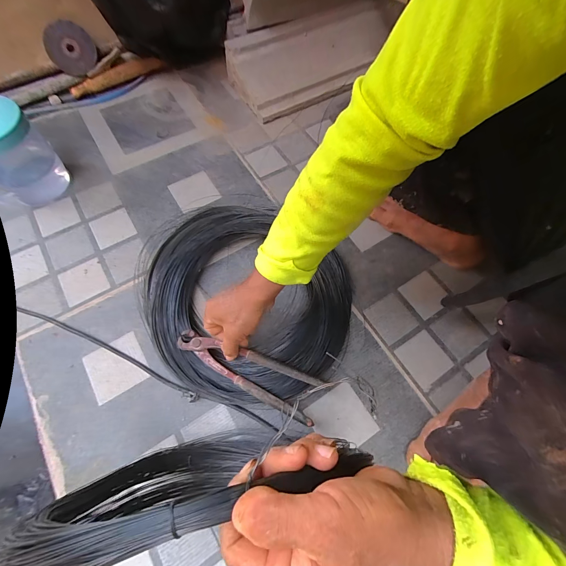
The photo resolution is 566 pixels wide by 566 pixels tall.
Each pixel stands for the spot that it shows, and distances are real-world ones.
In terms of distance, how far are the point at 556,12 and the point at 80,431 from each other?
602 millimetres

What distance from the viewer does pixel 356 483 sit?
166mm

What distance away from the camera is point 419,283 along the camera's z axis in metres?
0.523

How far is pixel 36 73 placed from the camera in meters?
0.614

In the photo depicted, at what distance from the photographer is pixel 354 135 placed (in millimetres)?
244

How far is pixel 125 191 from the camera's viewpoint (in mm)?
571

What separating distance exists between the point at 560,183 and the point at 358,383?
343 mm

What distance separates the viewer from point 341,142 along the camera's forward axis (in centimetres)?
25.3

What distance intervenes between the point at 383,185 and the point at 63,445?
1.723 feet

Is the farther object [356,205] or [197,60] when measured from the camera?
[197,60]

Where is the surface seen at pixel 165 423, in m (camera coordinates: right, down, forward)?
(-0.170, 0.204, 0.422)

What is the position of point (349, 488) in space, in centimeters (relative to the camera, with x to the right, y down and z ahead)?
(3.7, 11.3, 16.0)

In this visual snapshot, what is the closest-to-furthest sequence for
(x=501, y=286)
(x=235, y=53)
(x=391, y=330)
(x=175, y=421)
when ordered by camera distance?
(x=501, y=286)
(x=175, y=421)
(x=391, y=330)
(x=235, y=53)

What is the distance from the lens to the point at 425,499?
17.5 cm

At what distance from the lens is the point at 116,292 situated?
495mm

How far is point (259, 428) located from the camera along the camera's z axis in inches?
16.62

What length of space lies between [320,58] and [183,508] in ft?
2.799

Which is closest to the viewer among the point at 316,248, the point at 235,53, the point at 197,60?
the point at 316,248

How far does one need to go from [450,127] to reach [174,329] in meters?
0.417

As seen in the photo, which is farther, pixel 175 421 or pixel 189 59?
pixel 189 59

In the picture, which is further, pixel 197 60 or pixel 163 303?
pixel 197 60

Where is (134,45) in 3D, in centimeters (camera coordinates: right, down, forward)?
(-31.3, -50.1, 61.4)

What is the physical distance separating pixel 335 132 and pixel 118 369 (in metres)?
0.442
